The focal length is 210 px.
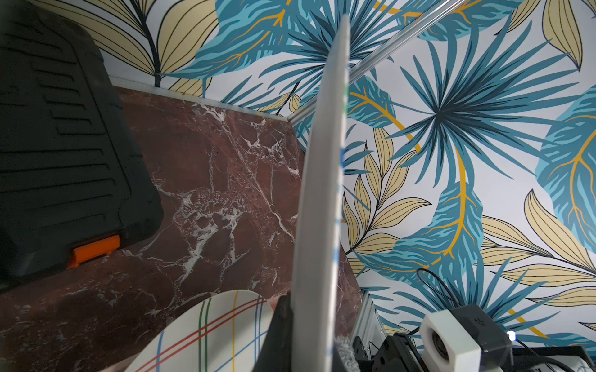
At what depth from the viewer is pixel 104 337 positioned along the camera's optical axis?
0.780 ft

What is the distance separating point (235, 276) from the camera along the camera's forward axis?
1.314 ft

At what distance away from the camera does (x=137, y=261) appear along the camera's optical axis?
0.944ft

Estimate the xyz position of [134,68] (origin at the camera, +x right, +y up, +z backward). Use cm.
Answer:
(-29.5, 19.7, -37.7)

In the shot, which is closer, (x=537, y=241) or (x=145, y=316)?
(x=145, y=316)

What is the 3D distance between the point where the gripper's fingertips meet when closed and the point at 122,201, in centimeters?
24.2

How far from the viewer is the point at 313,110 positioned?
0.843 metres

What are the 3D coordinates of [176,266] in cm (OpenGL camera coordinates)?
(-18.8, -11.9, -32.5)

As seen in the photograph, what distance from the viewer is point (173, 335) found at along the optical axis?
21.4cm

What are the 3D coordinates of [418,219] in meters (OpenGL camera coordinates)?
(0.416, -0.109, -0.715)

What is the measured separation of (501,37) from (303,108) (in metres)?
0.600

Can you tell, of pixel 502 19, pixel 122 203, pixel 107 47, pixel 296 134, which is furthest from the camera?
pixel 296 134

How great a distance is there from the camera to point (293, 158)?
2.482 feet

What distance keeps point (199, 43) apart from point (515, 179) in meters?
0.849

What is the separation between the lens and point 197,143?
17.38 inches

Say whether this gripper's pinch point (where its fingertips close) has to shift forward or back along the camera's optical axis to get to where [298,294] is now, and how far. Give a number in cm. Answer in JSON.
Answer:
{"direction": "back", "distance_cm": 2.0}

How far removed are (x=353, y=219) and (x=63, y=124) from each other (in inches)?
31.28

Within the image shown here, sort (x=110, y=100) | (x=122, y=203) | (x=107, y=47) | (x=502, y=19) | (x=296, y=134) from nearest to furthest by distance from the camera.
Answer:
(x=122, y=203), (x=110, y=100), (x=107, y=47), (x=502, y=19), (x=296, y=134)

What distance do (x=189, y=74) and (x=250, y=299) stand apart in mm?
436

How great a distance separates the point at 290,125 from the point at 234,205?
473mm

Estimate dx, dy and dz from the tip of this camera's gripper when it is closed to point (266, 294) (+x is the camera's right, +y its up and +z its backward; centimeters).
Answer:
(-6.6, -16.7, -34.7)

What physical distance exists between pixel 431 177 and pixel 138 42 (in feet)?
2.618

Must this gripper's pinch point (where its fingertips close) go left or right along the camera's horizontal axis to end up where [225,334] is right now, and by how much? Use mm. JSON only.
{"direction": "left", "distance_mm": 93}

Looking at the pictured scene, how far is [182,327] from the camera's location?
221 mm

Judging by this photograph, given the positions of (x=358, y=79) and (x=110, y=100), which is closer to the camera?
(x=110, y=100)

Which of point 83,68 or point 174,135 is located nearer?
point 83,68

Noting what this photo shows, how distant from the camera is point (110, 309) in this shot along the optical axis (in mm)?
251
